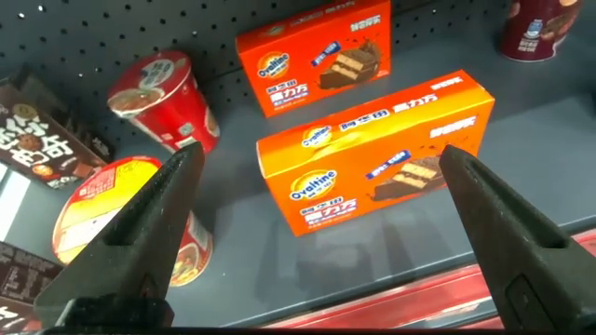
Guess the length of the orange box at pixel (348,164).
About 17.3 centimetres.
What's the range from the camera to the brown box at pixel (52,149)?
About 37.6 centimetres.
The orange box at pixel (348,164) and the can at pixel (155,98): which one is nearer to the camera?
The orange box.
